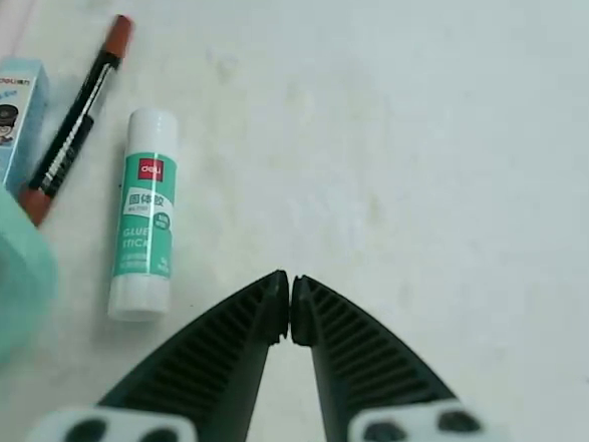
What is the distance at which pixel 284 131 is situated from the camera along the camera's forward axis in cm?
21.3

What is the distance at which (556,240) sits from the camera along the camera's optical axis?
0.217 metres

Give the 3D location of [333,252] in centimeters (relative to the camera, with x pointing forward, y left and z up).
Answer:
(19.3, -1.7, -1.3)

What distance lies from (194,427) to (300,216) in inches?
5.02

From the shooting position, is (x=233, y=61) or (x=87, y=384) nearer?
(x=87, y=384)

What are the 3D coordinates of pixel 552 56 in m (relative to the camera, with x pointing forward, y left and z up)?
(0.270, -0.156, 0.100)

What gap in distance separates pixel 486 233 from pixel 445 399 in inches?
5.82

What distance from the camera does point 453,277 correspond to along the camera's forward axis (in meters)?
0.199

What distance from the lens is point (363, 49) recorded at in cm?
24.2

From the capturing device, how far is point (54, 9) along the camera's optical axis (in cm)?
21.4

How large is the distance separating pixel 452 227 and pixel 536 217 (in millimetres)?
47

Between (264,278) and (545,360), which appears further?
(545,360)

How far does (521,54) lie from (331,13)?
0.116 metres

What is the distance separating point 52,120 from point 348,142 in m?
0.130

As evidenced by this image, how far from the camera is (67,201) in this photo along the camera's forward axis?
0.181m

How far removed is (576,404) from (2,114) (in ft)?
0.854

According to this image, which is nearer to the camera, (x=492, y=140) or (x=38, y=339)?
(x=38, y=339)

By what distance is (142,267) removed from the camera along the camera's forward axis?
0.162 metres

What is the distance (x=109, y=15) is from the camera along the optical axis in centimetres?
21.9

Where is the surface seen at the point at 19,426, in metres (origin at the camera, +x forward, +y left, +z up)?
(0.148, 0.088, -0.066)

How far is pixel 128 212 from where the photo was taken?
0.171 metres
